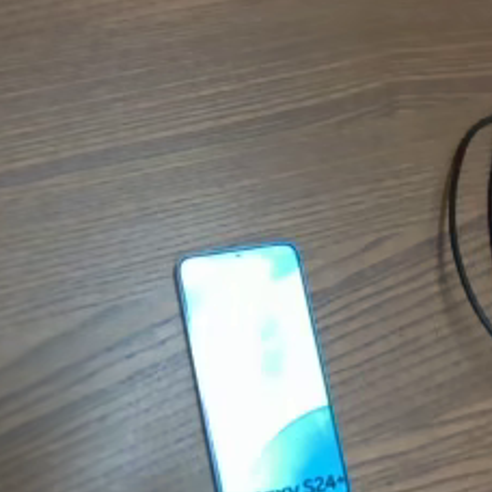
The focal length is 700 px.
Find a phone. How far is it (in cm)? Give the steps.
Position in the image: (244, 292)
Edges: (198, 396), (323, 369)
Size in pixels = sqrt((323 - 198)^2 + (396 - 369)^2) = 128 px
Actual size ≈ 7.5 cm
Depth = focal length * actual size / size in pixels = 700 * 7.5 / 128 = 41.0 cm
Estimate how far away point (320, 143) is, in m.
0.455
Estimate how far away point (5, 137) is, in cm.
40.6
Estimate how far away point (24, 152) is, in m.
0.406
